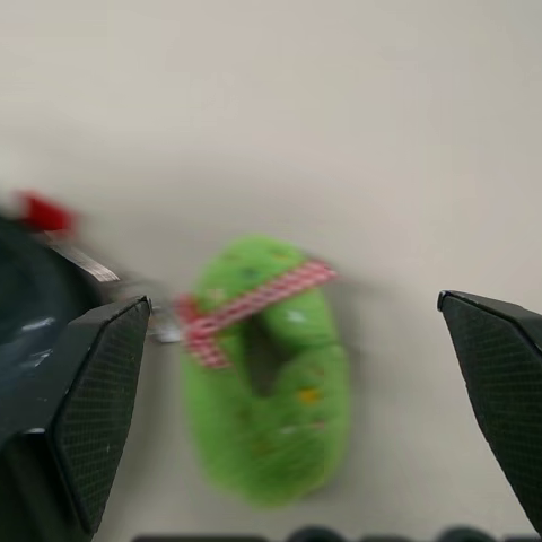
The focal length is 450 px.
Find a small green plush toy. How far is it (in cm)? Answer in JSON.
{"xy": [245, 437], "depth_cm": 12.9}
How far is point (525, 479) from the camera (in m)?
0.07
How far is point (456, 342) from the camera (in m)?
0.10
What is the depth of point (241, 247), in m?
0.16
